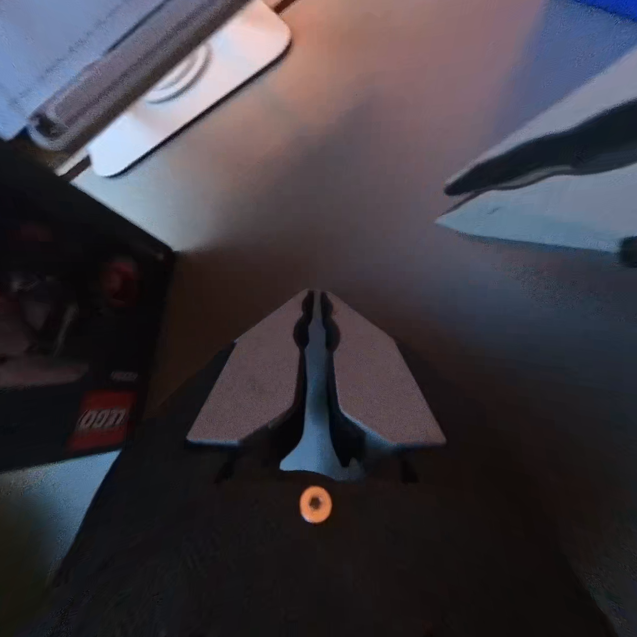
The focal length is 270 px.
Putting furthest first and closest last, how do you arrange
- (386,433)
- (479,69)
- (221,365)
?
1. (479,69)
2. (221,365)
3. (386,433)

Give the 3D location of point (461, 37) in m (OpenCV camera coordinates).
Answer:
(0.102, -0.200, 0.190)

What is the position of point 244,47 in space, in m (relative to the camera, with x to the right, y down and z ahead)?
(-0.071, -0.258, 0.255)

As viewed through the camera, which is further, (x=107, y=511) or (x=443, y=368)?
(x=443, y=368)

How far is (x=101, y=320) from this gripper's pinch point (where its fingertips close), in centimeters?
12.5

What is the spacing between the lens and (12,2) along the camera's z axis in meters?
0.143

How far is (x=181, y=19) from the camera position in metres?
0.158

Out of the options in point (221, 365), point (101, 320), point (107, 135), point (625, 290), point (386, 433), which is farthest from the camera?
point (107, 135)

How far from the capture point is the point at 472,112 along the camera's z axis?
0.559 feet

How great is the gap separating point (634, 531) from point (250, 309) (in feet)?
0.654

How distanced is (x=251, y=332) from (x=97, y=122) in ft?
0.638

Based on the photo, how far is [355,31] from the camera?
8.79 inches

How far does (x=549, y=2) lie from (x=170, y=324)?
1.101ft

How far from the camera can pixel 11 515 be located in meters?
0.183

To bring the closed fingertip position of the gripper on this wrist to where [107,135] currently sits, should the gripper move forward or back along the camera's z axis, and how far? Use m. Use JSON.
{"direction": "forward", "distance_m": 0.126}

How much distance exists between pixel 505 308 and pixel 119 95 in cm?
26.2

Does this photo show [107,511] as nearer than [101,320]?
Yes

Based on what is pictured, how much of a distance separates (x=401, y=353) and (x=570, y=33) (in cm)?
24.1

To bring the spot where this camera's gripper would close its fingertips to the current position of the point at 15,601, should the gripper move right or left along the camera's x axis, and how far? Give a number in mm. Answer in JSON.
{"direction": "left", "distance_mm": 186}

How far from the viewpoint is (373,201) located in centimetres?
17.3

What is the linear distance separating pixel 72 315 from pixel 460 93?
0.884 ft

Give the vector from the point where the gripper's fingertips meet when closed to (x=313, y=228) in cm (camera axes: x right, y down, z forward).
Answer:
(-0.3, -4.6, 2.8)

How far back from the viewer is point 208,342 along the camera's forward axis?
7.00 inches

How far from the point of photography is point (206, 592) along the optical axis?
0.040 metres

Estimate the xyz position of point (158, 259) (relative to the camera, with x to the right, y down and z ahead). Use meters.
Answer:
(-0.115, -0.043, 0.192)

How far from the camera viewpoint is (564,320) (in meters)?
0.125
